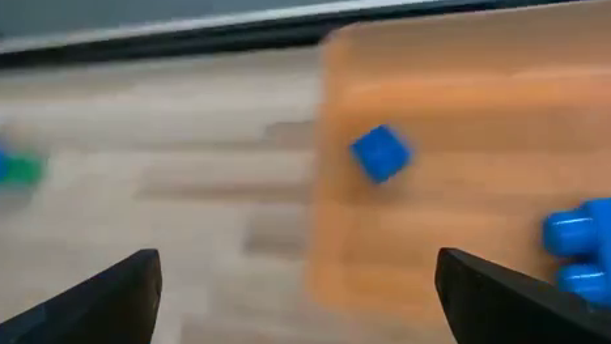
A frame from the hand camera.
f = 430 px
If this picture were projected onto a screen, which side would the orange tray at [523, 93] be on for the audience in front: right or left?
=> right
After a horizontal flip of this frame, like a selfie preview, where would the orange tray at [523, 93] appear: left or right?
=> left
